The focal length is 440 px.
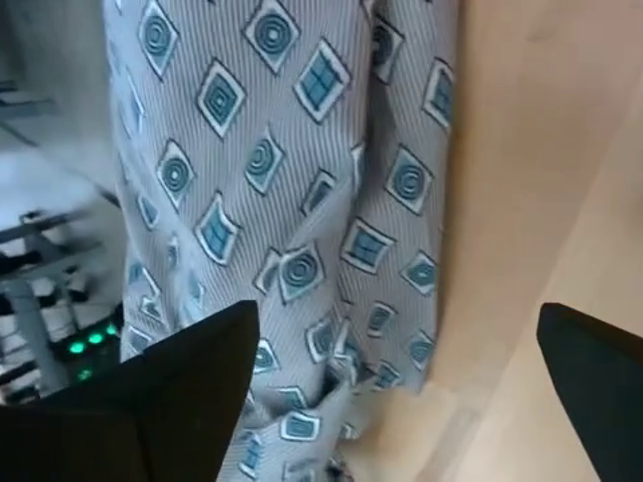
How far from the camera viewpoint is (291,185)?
141 millimetres

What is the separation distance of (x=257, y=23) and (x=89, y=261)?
331.6cm

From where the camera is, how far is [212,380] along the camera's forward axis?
3.24 inches

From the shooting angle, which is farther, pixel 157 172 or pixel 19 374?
pixel 19 374

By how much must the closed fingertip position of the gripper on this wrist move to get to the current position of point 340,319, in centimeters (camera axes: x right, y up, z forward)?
(-1.1, -0.8, 4.7)

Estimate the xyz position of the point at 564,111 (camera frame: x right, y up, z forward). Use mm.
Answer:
(77, 41, 131)

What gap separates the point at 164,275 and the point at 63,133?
2.899 meters

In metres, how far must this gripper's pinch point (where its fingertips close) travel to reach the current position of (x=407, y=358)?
0.087

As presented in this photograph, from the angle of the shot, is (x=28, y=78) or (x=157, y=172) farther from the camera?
(x=28, y=78)

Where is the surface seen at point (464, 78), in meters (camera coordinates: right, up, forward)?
(0.049, 0.056, 0.146)

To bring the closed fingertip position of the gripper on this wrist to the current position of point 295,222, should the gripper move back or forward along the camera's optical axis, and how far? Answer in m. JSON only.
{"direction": "forward", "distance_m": 0.037}

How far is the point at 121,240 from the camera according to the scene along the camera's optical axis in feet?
8.712

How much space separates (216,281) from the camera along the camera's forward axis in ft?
0.521

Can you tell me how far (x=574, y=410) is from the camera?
87mm

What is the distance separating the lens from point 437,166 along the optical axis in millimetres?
147

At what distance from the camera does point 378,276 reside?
0.544ft

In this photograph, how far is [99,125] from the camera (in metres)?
2.339

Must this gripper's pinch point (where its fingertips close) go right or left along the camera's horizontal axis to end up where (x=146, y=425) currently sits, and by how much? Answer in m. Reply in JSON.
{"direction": "left", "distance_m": 0.043}

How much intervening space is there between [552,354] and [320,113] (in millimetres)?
91

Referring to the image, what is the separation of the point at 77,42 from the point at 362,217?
100.13 inches

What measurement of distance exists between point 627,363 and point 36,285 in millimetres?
3396

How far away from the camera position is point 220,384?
0.281 feet

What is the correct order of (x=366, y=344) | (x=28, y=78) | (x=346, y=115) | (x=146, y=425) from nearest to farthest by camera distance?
(x=146, y=425) → (x=346, y=115) → (x=366, y=344) → (x=28, y=78)

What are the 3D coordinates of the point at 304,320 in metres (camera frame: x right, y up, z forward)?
(-0.005, -0.028, 0.151)

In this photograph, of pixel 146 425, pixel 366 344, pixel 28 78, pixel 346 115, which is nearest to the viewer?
pixel 146 425

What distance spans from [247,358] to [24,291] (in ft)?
10.101
